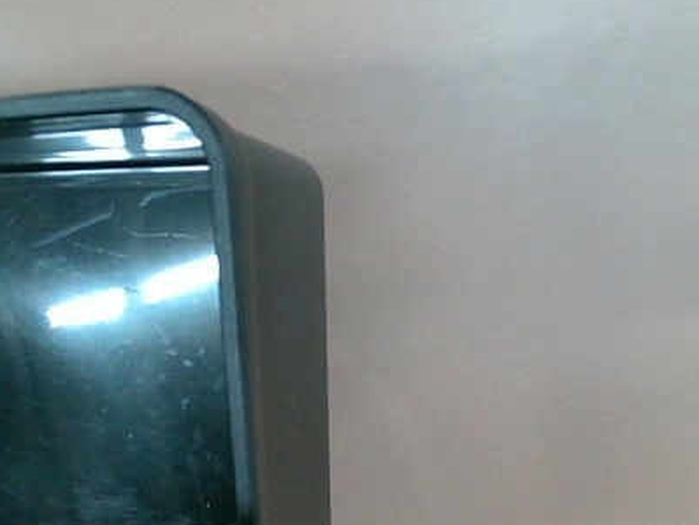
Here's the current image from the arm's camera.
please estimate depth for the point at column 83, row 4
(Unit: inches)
12.9 inches
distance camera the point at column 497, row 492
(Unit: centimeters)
37.7 centimeters
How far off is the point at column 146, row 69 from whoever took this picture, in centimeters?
33.4 centimeters
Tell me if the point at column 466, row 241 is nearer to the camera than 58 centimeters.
yep
